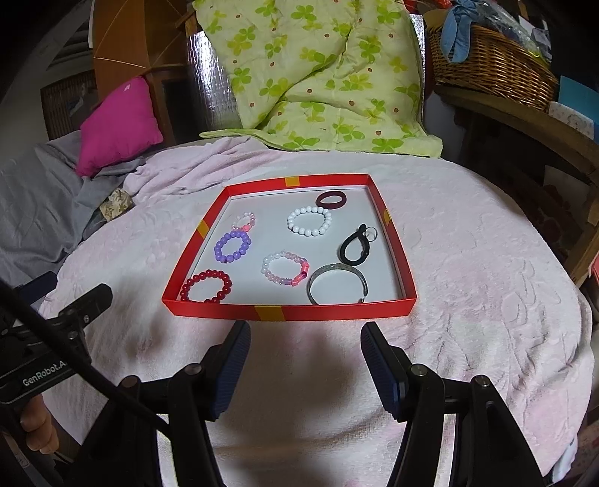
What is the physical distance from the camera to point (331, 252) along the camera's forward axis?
282mm

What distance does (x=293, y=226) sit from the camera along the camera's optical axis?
12.32 inches

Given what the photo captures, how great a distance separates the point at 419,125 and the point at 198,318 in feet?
3.069

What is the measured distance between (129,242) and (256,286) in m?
0.328

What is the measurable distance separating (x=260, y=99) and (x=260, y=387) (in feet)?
2.953

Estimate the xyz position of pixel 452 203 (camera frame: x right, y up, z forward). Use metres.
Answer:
(0.287, 0.117, 0.365)

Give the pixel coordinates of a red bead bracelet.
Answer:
[206, 286]

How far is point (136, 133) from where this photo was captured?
1.797 feet

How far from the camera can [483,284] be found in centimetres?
23.0

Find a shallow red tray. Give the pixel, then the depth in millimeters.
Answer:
(292, 312), 208 millimeters

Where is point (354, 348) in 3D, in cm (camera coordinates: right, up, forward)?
(4.6, -7.6, 19.6)

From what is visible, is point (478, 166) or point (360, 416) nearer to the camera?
point (360, 416)

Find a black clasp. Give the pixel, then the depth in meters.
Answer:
(354, 244), 0.290 meters

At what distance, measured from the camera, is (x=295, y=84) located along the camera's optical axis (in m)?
0.661

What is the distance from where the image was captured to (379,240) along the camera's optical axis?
0.290m

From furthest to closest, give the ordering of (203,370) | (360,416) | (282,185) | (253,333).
(282,185)
(253,333)
(360,416)
(203,370)

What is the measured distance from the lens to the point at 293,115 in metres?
0.708

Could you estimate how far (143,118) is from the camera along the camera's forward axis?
1.803 ft

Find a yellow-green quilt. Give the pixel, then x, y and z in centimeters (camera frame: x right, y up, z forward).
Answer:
(322, 75), at (7.1, 70.9, 64.8)

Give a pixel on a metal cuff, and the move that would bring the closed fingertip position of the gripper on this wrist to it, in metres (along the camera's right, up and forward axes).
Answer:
[338,284], offset (0.036, 0.015, 0.118)

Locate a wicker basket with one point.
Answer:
(494, 64)

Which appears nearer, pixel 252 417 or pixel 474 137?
pixel 252 417

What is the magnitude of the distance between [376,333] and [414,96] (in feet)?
3.035
